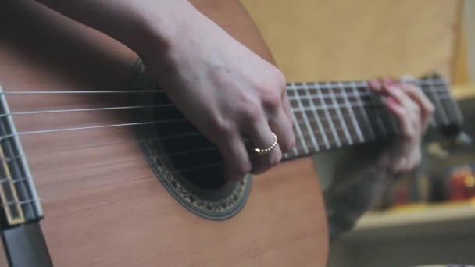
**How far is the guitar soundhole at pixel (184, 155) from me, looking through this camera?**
About 58.1 cm.

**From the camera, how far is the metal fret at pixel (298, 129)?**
65.2 cm from the camera.

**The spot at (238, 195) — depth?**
Approximately 60.6 cm.

